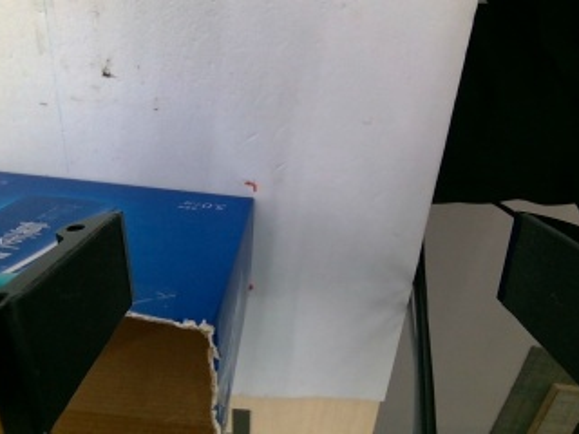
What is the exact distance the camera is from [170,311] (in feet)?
0.576

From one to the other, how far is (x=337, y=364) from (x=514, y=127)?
27.6cm

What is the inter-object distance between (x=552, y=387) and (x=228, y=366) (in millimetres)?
1367

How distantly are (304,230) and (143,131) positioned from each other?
0.151 m

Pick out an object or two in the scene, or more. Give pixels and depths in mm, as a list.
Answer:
- box (169, 245): 233 mm

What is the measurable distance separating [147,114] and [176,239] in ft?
0.377

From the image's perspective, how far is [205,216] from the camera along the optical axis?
10.87 inches

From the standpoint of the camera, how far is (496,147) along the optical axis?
36.9 centimetres

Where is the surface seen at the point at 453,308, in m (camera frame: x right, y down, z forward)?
(0.425, 0.238, 1.028)

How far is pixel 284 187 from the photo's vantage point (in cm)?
31.7

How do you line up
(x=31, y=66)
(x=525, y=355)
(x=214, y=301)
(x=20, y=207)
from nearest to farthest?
(x=214, y=301), (x=20, y=207), (x=31, y=66), (x=525, y=355)

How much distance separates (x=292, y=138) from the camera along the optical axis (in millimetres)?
302

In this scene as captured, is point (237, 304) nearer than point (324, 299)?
Yes

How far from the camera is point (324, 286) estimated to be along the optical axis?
352mm

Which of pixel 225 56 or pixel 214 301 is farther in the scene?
pixel 225 56

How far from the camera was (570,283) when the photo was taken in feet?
0.260

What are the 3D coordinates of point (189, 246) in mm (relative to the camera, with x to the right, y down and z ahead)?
(-60, 18, 234)

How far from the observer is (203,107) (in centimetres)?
29.5
